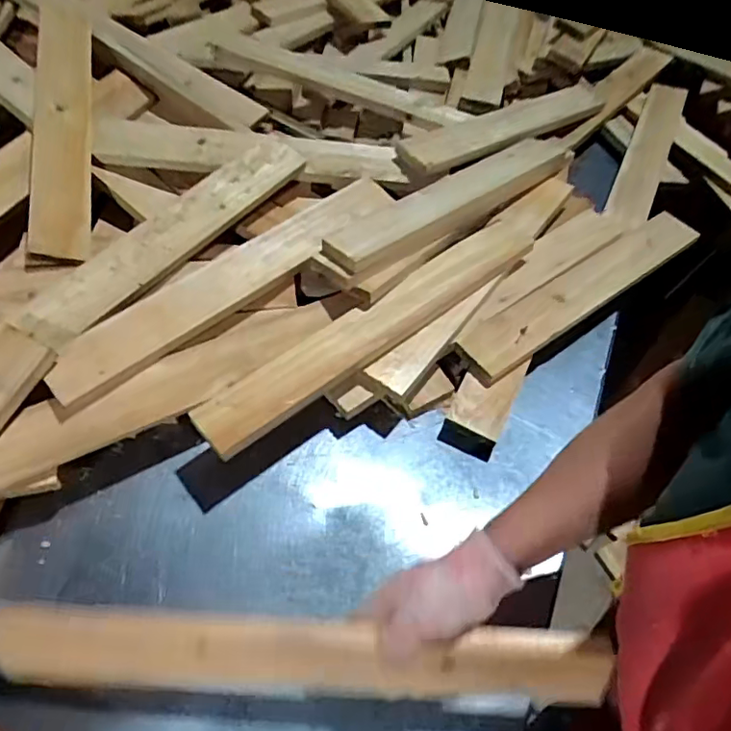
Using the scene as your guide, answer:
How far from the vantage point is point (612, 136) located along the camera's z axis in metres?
1.135

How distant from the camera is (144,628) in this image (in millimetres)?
490

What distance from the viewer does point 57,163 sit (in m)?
0.772

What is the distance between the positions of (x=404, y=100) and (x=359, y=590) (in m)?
0.867

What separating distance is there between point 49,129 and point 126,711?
736 mm

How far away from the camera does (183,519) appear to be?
648 mm

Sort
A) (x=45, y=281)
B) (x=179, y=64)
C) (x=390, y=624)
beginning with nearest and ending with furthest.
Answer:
1. (x=390, y=624)
2. (x=45, y=281)
3. (x=179, y=64)

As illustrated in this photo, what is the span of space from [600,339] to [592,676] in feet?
1.620

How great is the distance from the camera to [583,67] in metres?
1.212

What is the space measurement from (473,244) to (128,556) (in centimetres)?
59.3

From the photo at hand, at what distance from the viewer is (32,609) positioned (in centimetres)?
48.8

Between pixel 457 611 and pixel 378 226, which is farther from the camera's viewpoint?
pixel 378 226

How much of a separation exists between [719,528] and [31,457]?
616 millimetres

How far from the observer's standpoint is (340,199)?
815 millimetres

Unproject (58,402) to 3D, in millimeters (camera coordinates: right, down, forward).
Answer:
(-335, 40, 620)

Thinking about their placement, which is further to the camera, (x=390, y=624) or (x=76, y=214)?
(x=76, y=214)

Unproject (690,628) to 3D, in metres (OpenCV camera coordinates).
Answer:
(0.153, 0.124, 0.268)

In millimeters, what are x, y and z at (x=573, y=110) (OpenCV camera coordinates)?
(389, -477, 1062)

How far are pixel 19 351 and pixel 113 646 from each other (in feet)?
1.050

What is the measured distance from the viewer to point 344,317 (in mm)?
721

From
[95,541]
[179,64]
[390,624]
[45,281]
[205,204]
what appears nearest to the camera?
[390,624]

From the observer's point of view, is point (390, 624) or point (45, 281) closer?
point (390, 624)

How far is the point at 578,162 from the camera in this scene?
3.506ft
